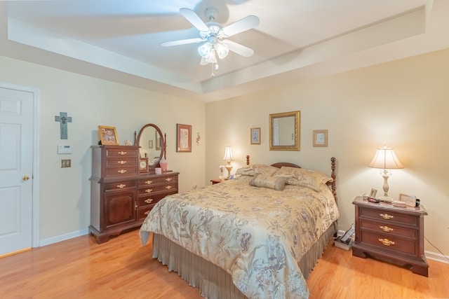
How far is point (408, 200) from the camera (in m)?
2.340
